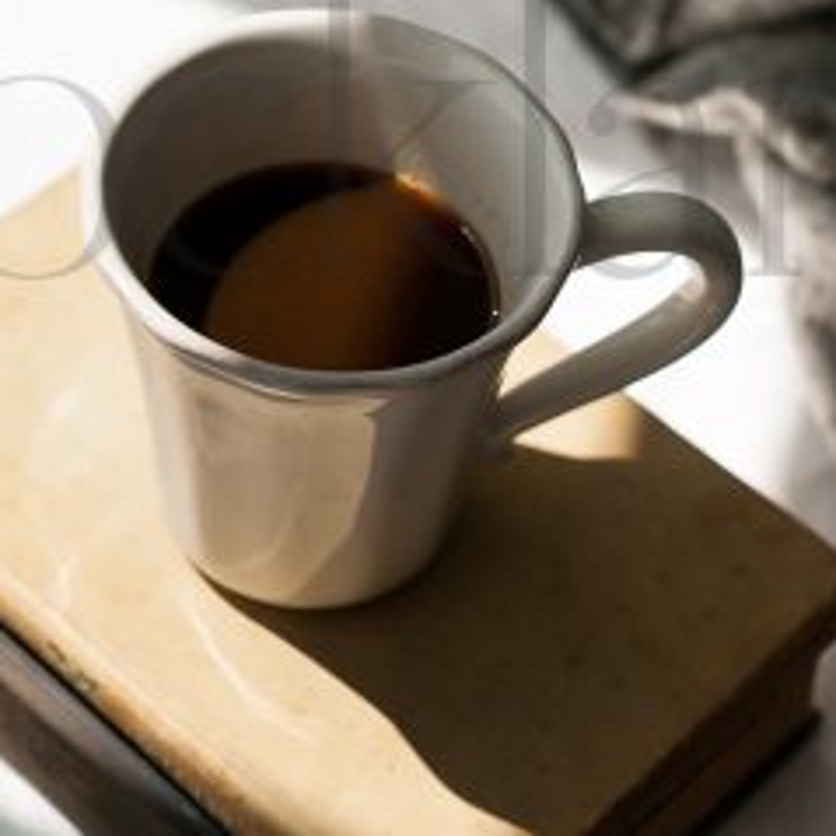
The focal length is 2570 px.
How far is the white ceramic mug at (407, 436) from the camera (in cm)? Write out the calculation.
Edges: (102, 273), (744, 273)
Physical size ~ 12.8 cm
Apparent size = 744 - 102 = 642 px
Distance = focal length * physical size / apparent size = 2570 * 12.8 / 642 = 51.2 cm
